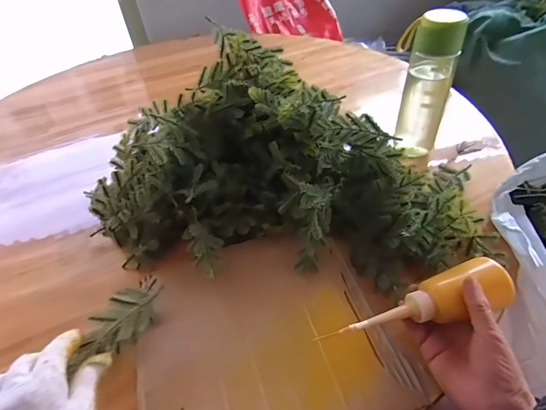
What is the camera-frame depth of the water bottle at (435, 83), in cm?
56.0
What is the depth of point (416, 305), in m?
0.33
